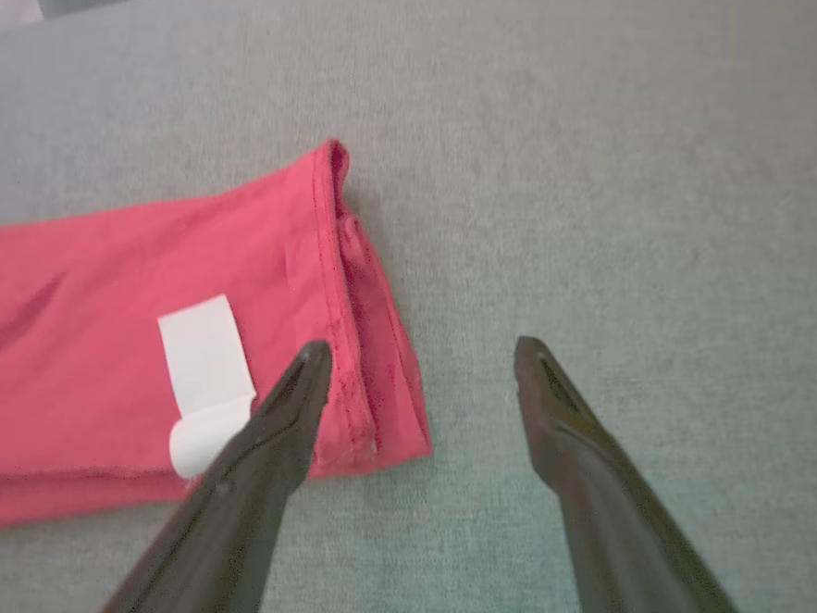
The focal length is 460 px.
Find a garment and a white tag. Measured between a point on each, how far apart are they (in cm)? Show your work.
Garment: at (55, 317), depth ~ 16.3 cm
White tag: at (202, 364), depth ~ 14.9 cm
Difference across the image ~ 6.3 cm
Depth difference = 16.3 - 14.9 = 1.4 cm
Total distance = sqrt(difference across the image**2 + depth difference**2) = sqrt(6.3**2 + 1.4**2) = 6.5 cm
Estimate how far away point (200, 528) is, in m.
0.064
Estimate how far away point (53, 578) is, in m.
0.158
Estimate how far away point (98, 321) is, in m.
0.162
